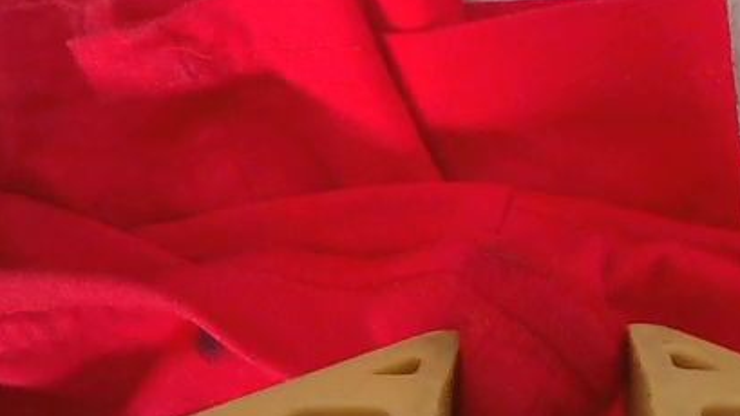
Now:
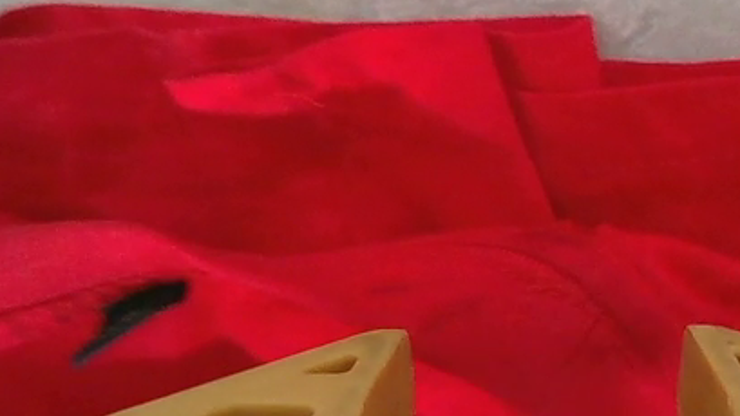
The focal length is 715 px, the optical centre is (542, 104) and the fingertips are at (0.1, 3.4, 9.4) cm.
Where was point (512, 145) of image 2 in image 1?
[384, 87]
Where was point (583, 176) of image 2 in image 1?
[447, 111]
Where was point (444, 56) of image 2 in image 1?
[313, 5]
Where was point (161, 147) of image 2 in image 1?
[82, 108]
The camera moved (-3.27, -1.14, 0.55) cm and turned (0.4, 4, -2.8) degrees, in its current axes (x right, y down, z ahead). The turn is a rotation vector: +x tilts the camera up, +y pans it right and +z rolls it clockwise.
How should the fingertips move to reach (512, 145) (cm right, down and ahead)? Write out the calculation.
Match in image 1: (384, 87)
Lens distortion: small
With the camera's turn undone = (384, 87) rotated by (-0.4, -4, 2.8) degrees = (332, 83)
Shift in x = 332 - 512 = -180 px
Pixels from centre = 332 - 542 = -210 px
Depth = (focal length × move right - pixels from centre × move ahead) / shift = (715 × (-3.27) - (-210) × 0.55) / (-180) = (-2338.05 - (-115.5)) / (-180) = -2222.55 / (-180) = 12.3 cm
Right of the camera = (x - centre x) × depth / focal length = (512 - 542) × 12.3 / 715 = -0.5 cm
Down from the camera = (y - centre y) × depth / focal length = (145 - 104) × 12.3 / 715 = 0.7 cm
From the fingertips = (right, down, depth) - fingertips = (-0.5, 0.7, 12.3) - (0.1, 3.4, 9.4) = (-0.6, -2.7, 2.9) cm
Is that point where the fingertips would close? no
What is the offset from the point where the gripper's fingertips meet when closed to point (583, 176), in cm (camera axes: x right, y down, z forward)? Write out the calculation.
Match in image 1: (447, 111)
Lens distortion: small
With the camera's turn undone = (447, 111) rotated by (-0.4, -4, 2.8) degrees = (395, 110)
Shift in x = 395 - 583 = -188 px
Pixels from centre = 395 - 542 = -147 px
Depth = (focal length × move right - pixels from centre × move ahead) / shift = (715 × (-3.27) - (-147) × 0.55) / (-188) = (-2338.05 - (-80.85)) / (-188) = -2257.2 / (-188) = 12.0 cm
Right of the camera = (x - centre x) × depth / focal length = (583 - 542) × 12.0 / 715 = 0.7 cm
Down from the camera = (y - centre y) × depth / focal length = (176 - 104) × 12.0 / 715 = 1.2 cm
From the fingertips = (right, down, depth) - fingertips = (0.7, 1.2, 12.0) - (0.1, 3.4, 9.4) = (0.6, -2.2, 2.6) cm
Is that point where the fingertips would close? no
